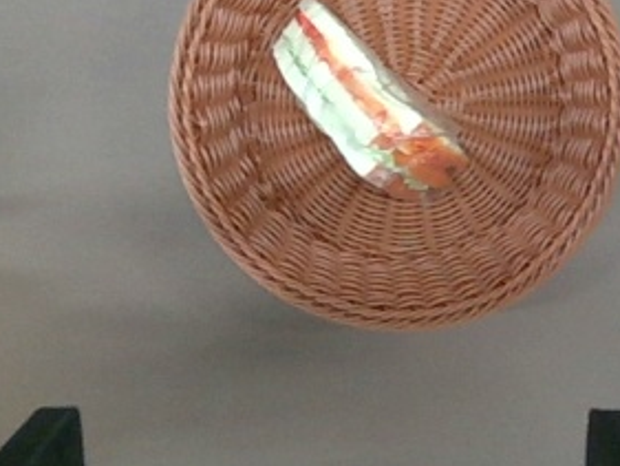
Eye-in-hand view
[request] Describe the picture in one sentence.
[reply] A round brown wicker basket on a plain grey surface holds a wrapped item that looks like a sandwich, with dark gripper tips at the lower corners.
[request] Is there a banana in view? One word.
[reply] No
[request] Tell me how far into the scene the spot at (559,347) sits, measured from the camera. No need to be exact. Don't use digits.
[reply] twenty-five inches
[request] please estimate depth for the basket at (237,5)
No need to be exact. Don't use digits.
[reply] twenty-two inches
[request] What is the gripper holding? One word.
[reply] Nothing
